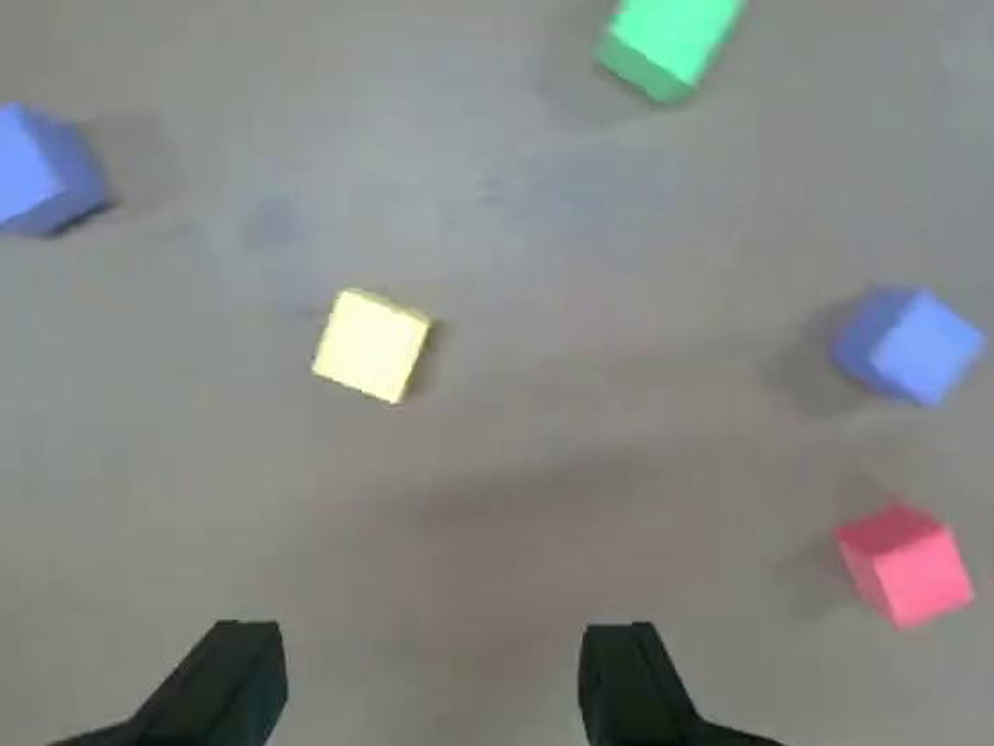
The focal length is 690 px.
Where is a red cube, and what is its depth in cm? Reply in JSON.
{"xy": [907, 563], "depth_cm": 50.6}
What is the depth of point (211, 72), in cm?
48.2
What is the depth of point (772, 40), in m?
0.481
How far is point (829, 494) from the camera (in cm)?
55.4
